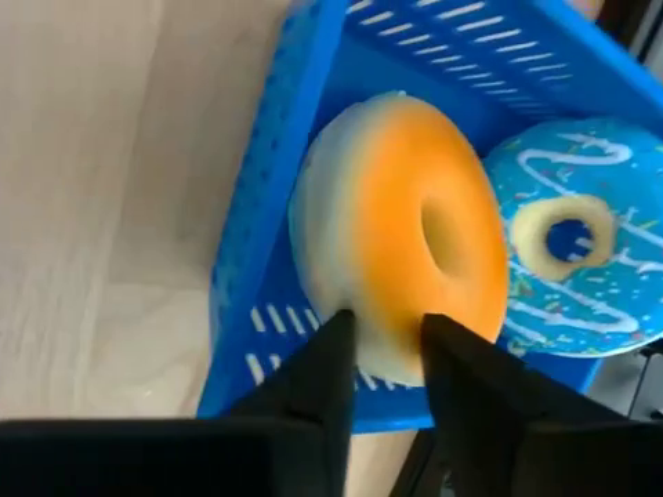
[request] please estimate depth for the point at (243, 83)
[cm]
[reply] 12.7
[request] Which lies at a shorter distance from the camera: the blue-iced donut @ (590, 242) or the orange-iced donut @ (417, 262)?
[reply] orange-iced donut
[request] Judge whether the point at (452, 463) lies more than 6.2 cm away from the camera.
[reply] Yes.
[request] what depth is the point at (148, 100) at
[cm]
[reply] 11.7
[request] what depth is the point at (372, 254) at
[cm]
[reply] 10.6
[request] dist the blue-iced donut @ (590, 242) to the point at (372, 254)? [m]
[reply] 0.077
